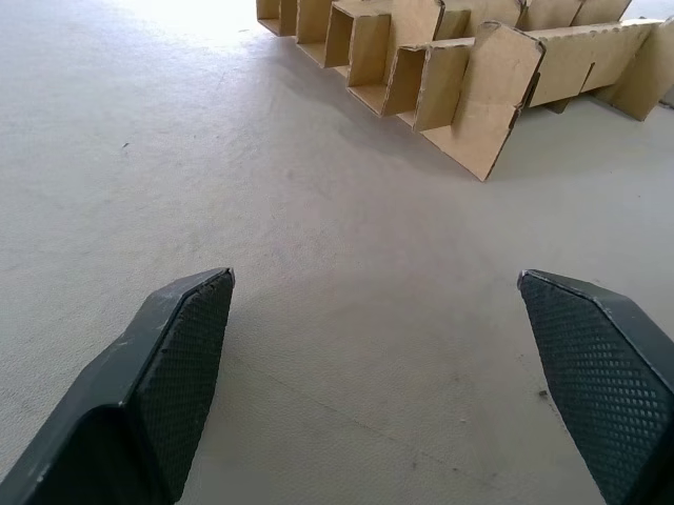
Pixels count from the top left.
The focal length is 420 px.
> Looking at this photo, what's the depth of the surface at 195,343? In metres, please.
0.078 metres
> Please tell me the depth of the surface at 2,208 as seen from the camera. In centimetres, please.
11.5 centimetres
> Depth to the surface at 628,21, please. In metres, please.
0.214 metres
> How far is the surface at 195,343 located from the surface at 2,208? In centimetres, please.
8.3 centimetres
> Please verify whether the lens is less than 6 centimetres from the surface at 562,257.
nope
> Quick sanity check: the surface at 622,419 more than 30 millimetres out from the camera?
yep
